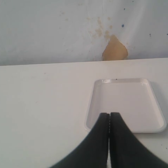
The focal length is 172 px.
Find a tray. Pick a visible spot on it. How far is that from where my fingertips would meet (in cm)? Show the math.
Where the fingertips would meet: pixel (108, 122), depth ~ 12.0 cm
Tray: pixel (126, 99), depth ~ 46.8 cm
Forward = object depth - fingertip depth = 46.8 - 12.0 = 34.8 cm
Right of the fingertips ~ 5.3 cm
Down from the fingertips ~ 3.2 cm
Straight-line distance = sqrt(forward**2 + right**2 + down**2) = sqrt(34.8**2 + 5.3**2 + 3.2**2) = 35.3 cm
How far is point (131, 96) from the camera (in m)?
0.481
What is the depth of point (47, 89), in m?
0.538
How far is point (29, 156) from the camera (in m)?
0.327
